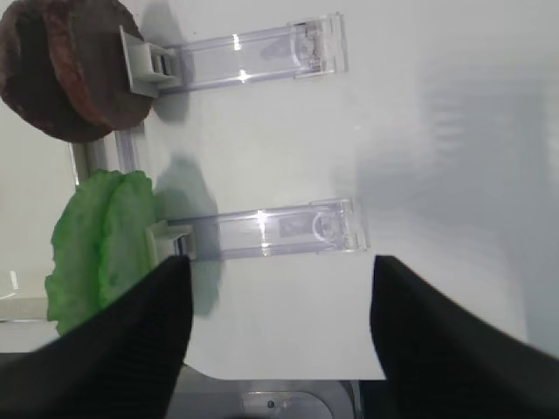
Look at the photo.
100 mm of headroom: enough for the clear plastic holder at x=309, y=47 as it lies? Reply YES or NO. YES
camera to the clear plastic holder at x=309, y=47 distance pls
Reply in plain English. Looks like 292 mm.
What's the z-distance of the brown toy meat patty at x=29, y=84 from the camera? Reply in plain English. I'd say 240 mm.
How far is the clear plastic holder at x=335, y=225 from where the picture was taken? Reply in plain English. Around 304 mm.
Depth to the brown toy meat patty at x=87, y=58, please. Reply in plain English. 235 mm, roughly.
